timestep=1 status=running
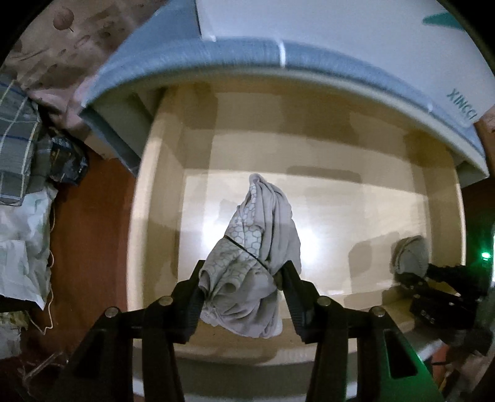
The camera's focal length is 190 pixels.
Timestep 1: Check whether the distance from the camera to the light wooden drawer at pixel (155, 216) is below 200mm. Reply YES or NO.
YES.

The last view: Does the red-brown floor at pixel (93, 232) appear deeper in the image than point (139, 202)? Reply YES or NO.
YES.

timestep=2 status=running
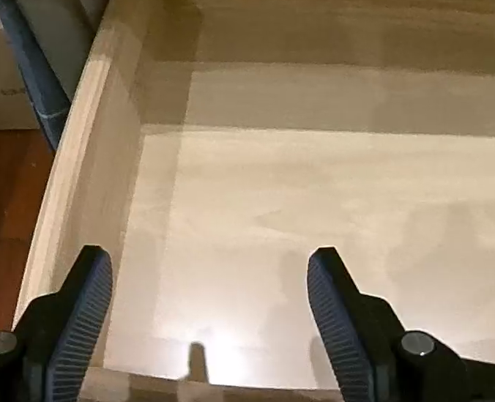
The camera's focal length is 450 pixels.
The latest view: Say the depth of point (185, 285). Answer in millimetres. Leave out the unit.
246

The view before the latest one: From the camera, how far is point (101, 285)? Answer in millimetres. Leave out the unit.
464

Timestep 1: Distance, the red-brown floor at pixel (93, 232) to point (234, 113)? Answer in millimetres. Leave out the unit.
609

